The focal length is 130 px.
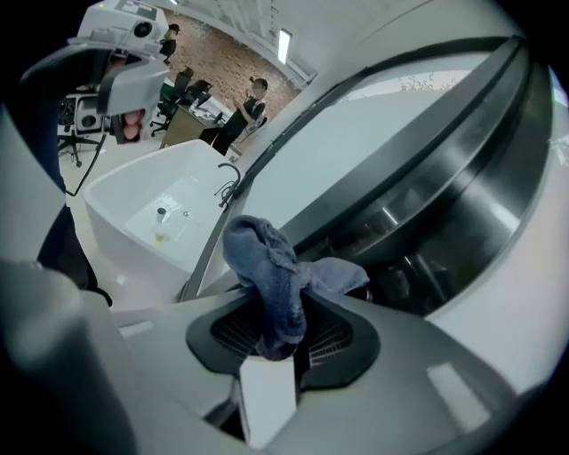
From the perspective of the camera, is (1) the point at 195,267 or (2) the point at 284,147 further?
(2) the point at 284,147

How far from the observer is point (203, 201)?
1.307 meters

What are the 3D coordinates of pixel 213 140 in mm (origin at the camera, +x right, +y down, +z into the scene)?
(-1099, -1290, 1726)

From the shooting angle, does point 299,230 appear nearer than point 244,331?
No

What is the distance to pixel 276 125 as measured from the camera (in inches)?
79.35

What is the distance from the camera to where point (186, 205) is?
1.171 meters

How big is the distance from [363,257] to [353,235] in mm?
27

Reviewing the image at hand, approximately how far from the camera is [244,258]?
0.094 m

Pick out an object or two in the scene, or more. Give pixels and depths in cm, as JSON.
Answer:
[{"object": "cloth", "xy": [276, 272], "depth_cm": 8.9}]

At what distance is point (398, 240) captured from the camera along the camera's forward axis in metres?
0.110

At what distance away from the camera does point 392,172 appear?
0.122 m

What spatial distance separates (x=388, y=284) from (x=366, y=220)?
0.237 feet

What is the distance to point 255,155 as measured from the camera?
221.2 cm

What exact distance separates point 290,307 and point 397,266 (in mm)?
119

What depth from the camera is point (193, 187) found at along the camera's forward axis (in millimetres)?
1363

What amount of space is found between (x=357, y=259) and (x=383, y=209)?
6.1cm

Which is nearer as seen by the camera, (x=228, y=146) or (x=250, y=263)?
(x=250, y=263)

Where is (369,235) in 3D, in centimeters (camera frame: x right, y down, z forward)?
(8.8, 1.2, 12.7)
